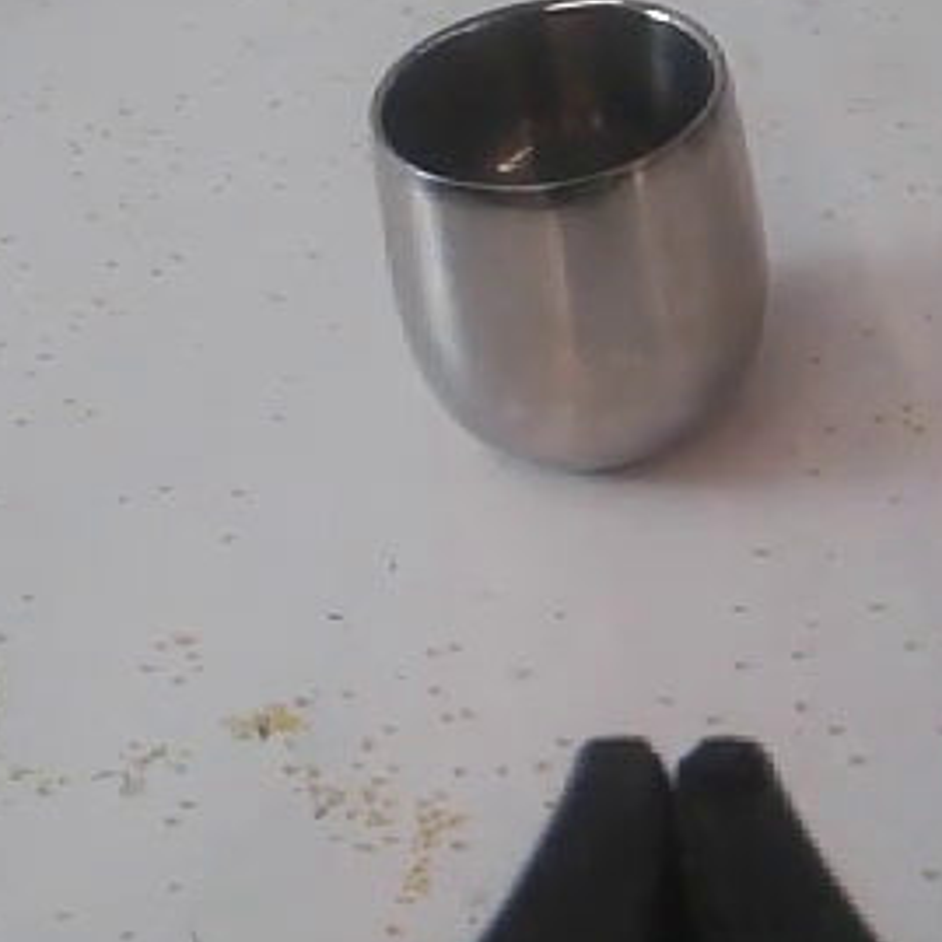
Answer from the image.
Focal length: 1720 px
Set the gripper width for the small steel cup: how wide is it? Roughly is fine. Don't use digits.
Seventy-one millimetres
